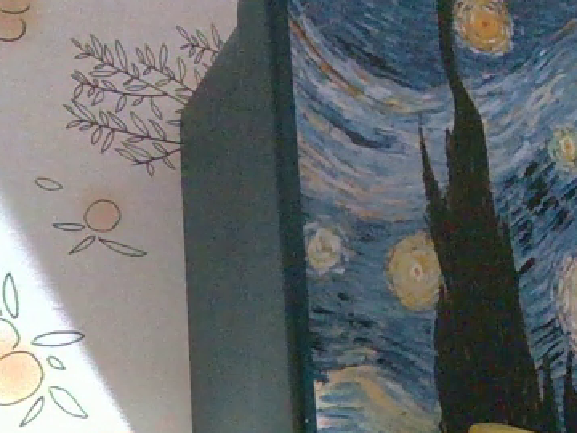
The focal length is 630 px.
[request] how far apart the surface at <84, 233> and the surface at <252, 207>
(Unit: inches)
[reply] 2.5
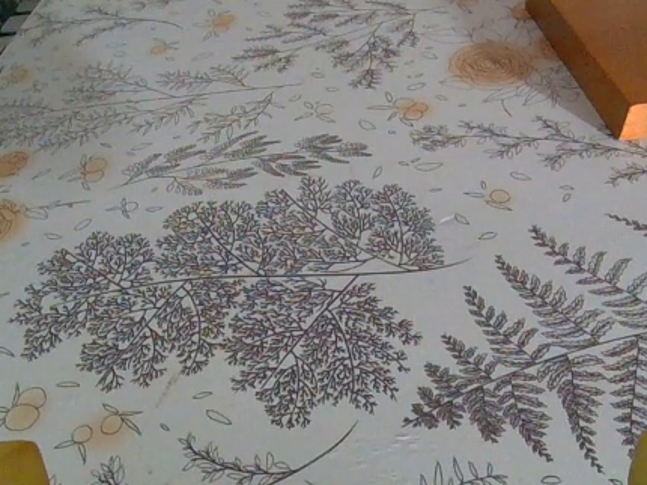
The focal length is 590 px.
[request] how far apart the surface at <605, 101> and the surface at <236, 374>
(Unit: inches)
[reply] 7.4
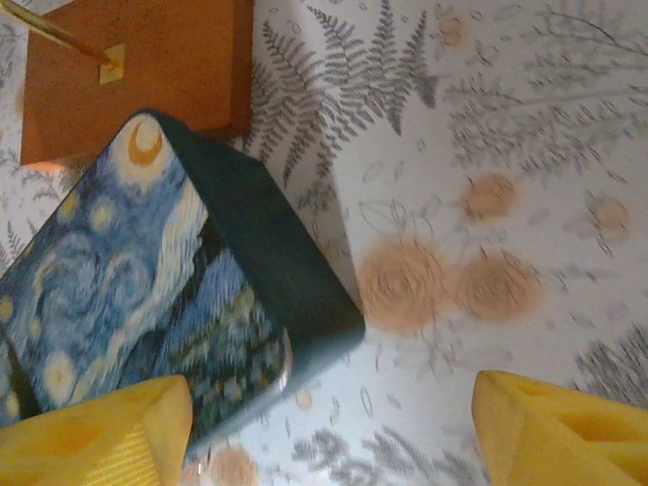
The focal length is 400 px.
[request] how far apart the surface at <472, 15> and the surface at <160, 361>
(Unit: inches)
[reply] 7.9
